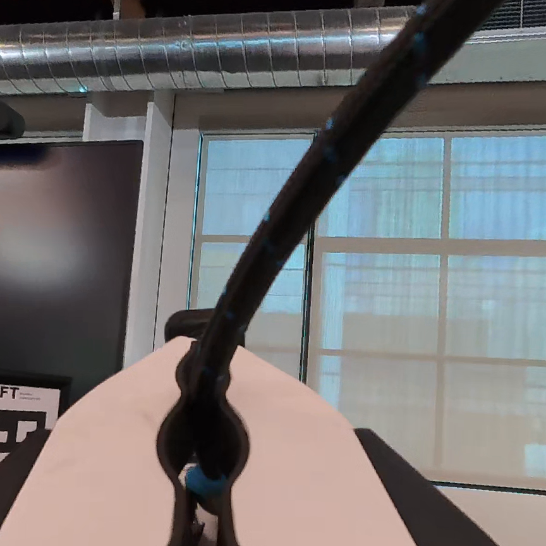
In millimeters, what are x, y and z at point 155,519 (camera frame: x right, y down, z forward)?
(-18, 38, 70)

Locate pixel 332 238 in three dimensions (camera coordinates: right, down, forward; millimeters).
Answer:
(324, -153, 3221)

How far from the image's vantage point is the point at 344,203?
10.784 ft

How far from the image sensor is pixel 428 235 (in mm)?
3209

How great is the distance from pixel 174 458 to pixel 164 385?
0.015 metres

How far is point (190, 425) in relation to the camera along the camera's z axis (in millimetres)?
103

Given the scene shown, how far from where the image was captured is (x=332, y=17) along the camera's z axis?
2.645 m

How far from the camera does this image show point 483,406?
288.9 centimetres

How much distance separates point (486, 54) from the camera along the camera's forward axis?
2530mm

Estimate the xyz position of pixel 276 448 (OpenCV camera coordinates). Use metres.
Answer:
(0.000, 0.032, 0.087)

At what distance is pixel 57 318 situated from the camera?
4.902 ft

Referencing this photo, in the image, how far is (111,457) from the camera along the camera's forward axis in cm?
8.1

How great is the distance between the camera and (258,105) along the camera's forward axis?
3384 millimetres
